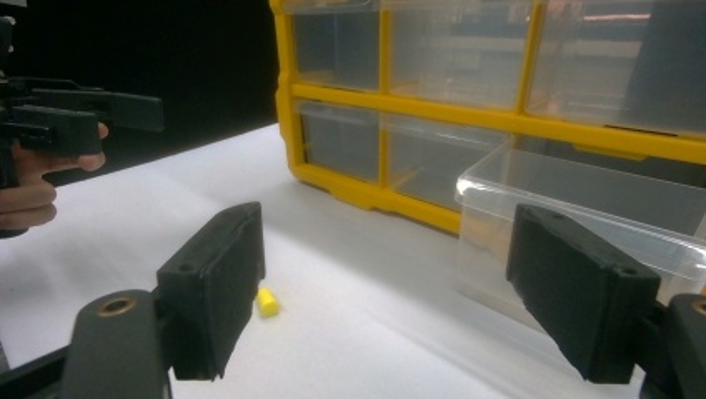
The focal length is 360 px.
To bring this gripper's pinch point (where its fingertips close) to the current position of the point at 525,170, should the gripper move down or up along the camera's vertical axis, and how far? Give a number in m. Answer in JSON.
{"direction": "up", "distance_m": 0.027}

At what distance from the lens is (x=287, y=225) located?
1.196 ft

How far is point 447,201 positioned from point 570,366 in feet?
0.528

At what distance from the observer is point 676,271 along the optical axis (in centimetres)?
14.9

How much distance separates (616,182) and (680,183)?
0.116ft

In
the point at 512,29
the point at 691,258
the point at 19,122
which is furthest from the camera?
the point at 512,29

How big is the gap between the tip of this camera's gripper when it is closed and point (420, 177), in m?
0.242

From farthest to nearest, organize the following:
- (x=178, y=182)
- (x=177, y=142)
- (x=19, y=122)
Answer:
(x=177, y=142) → (x=178, y=182) → (x=19, y=122)

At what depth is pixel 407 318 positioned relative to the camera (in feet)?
0.823

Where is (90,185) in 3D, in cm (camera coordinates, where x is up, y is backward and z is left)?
(1.8, -46.1, 33.6)

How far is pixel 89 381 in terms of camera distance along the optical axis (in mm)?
47

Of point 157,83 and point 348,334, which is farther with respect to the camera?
point 157,83

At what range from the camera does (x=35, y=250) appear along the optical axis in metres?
0.336

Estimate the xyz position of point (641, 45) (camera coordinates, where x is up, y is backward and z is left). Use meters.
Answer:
(0.087, -0.204, -0.164)

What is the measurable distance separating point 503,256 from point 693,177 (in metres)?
0.118

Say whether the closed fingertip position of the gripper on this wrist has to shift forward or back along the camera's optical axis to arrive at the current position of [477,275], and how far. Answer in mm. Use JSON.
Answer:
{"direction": "forward", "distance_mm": 122}

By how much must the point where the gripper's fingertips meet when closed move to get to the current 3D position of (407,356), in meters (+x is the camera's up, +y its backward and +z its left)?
(-0.091, -0.111, -0.025)

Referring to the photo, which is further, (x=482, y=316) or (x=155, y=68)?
(x=155, y=68)

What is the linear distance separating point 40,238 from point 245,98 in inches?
14.54

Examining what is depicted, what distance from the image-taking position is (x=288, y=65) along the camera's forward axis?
39.2 cm

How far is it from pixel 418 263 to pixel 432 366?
10.0 centimetres

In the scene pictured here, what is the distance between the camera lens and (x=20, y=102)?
23.4cm

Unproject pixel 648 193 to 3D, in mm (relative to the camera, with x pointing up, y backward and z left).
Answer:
(3, -206, -170)

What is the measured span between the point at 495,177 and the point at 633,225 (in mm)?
97

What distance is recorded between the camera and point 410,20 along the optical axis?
0.297m

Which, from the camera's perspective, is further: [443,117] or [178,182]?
[178,182]

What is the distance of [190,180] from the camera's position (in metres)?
0.465
